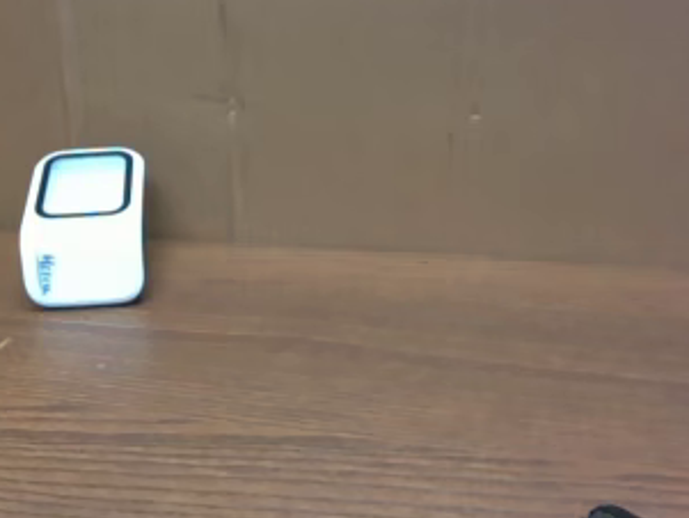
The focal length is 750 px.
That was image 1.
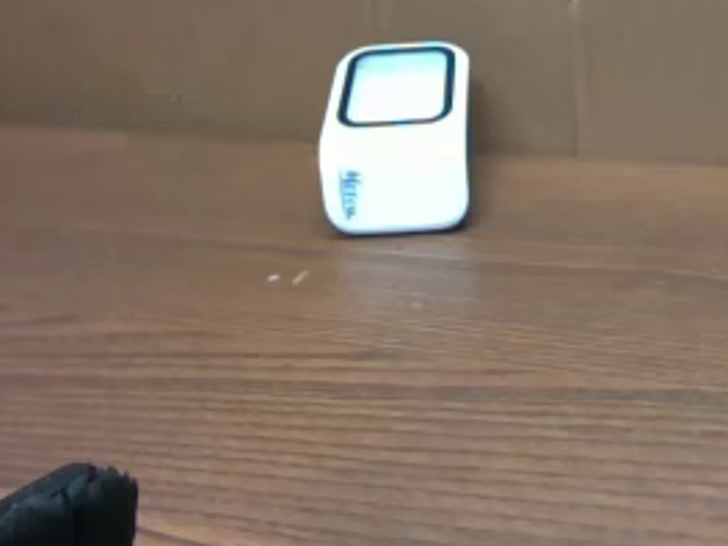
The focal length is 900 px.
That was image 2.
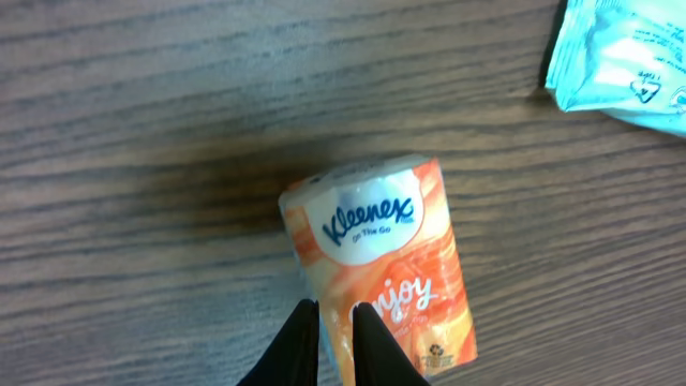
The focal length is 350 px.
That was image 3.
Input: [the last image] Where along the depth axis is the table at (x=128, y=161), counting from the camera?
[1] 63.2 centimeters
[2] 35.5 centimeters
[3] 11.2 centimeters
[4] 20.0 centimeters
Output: [3]
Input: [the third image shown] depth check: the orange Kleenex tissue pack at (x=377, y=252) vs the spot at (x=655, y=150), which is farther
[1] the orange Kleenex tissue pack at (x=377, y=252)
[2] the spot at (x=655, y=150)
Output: [2]
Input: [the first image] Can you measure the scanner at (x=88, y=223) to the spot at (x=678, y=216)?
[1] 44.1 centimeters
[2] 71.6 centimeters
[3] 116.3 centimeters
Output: [1]
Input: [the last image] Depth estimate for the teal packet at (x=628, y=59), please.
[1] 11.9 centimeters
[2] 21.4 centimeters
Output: [1]
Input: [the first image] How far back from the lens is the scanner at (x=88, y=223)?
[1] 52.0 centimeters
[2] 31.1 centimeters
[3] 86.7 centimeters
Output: [1]
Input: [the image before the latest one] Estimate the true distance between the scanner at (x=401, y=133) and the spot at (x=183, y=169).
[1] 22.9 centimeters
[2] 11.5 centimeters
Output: [1]
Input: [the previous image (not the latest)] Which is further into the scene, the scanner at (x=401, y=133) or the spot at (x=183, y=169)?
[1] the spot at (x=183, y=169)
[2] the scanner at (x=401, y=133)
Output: [1]
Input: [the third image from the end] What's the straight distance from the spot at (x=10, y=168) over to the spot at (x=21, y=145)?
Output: 2.7 centimeters
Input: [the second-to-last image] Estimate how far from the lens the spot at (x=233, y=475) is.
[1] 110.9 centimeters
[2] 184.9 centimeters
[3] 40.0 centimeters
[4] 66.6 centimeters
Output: [3]
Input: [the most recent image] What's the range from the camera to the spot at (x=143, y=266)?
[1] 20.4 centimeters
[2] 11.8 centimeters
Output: [2]
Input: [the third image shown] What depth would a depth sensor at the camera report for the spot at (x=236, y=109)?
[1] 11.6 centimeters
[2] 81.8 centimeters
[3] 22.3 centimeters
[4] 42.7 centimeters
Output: [1]
